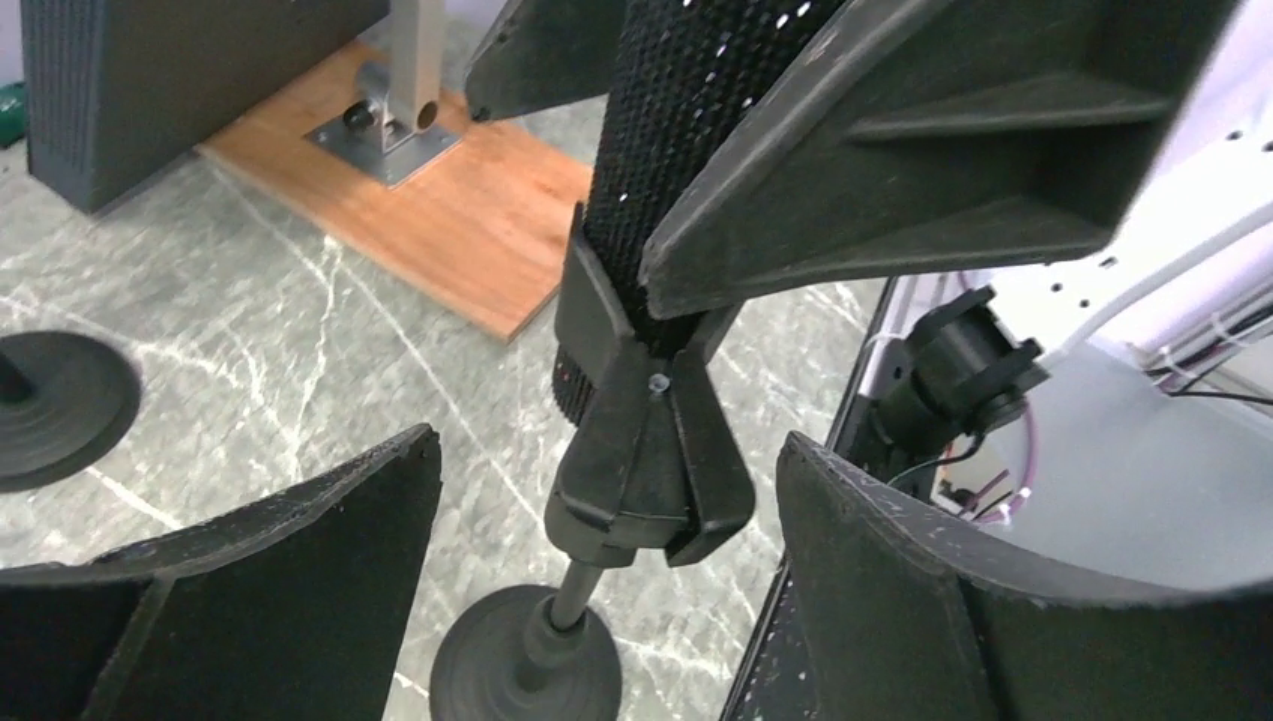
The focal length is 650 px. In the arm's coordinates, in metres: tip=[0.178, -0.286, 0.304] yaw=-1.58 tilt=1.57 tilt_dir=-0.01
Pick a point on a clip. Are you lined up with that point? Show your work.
Clip: pixel (646, 466)
Spot straight below the gripper: (608, 440)
Gap right in the image ≈ 0.003 m
Gap up in the image ≈ -0.020 m
Image right, in the arm's axes = (cos(yaw), sin(yaw)) = (cos(-1.58), sin(-1.58)) = (-0.009, -1.000)
Image up, in the arm's axes = (-sin(yaw), cos(yaw)) = (1.000, -0.009)
Move = gap right × image right + gap up × image up = 0.003 × (-0.009, -1.000) + (-0.020) × (1.000, -0.009) = (-0.020, -0.003) m
New position = tip + move = (0.178, -0.286) + (-0.020, -0.003) = (0.158, -0.289) m
Distance to move = √((-0.020)² + (-0.003)²) = 0.02022 m
Lined up (within 0.02 m)? 0.02022 ≥ 0.02, so no
